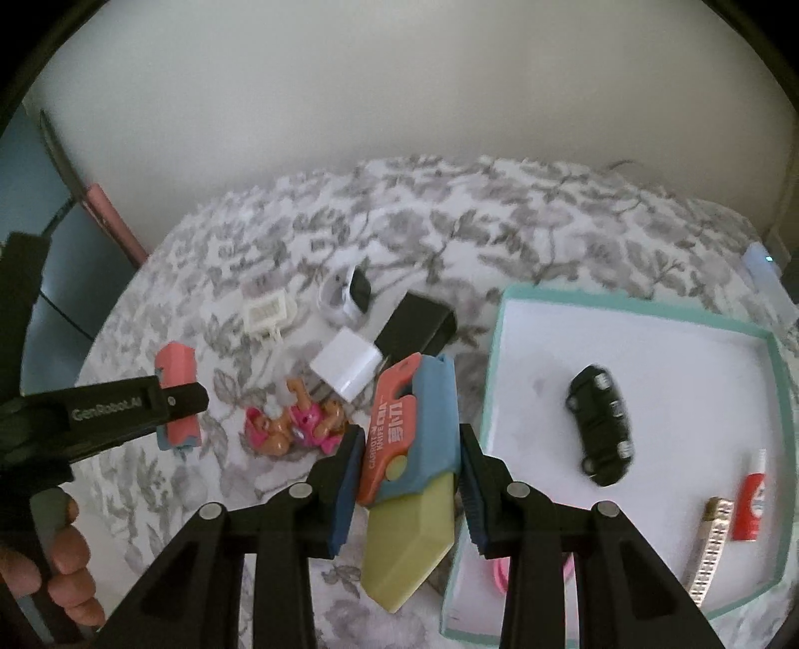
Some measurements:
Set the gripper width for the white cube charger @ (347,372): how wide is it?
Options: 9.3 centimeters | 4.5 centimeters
4.5 centimeters
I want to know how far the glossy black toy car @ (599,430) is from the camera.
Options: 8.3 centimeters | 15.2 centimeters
15.2 centimeters
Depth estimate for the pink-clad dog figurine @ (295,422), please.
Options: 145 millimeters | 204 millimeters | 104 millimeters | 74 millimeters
204 millimeters
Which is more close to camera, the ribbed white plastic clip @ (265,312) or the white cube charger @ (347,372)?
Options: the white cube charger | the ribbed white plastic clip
the white cube charger
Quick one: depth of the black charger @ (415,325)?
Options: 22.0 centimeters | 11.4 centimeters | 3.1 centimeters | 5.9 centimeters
22.0 centimeters
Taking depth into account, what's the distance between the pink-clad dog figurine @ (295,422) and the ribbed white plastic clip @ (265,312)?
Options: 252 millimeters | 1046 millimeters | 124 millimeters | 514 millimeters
124 millimeters
